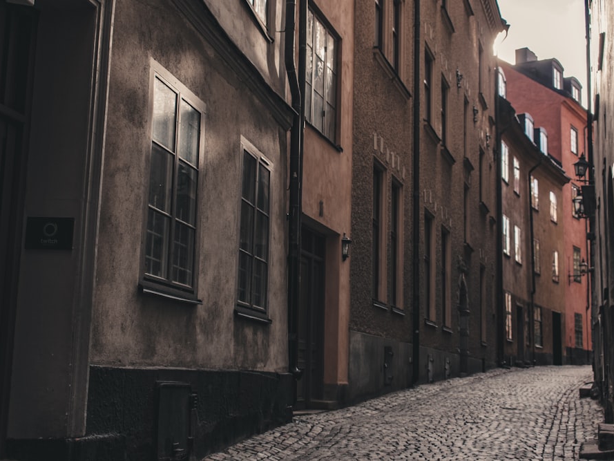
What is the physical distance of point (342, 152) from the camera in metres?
13.2

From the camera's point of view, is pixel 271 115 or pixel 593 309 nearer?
pixel 271 115

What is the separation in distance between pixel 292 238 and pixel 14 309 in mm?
5443

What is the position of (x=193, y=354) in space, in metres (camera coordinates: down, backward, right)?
(1.05, -7.81, -0.96)

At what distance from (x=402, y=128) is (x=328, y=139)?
4.61m

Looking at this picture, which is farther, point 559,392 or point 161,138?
point 559,392

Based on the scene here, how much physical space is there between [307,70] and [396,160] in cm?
452

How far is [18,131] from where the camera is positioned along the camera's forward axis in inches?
229

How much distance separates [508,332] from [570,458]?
20.9 meters

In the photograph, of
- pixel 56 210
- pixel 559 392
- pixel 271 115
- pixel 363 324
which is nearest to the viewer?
pixel 56 210

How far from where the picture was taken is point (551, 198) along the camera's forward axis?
126ft

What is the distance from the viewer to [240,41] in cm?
924

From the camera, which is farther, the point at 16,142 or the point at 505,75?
the point at 505,75

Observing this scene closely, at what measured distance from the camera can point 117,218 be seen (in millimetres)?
6361

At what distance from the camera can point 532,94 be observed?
43207 mm

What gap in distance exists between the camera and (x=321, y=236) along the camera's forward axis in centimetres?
1293

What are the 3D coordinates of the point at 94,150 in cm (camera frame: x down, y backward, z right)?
(-52, -599, -137)

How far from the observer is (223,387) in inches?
335

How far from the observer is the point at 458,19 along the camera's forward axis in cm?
2339

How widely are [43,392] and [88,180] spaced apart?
1345 millimetres

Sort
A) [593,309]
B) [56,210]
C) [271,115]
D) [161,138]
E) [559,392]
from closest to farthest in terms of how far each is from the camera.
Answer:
[56,210] → [161,138] → [271,115] → [559,392] → [593,309]

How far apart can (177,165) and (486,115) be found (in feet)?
72.2

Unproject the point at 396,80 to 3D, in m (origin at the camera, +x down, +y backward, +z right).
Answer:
(-2.61, -16.12, 1.55)
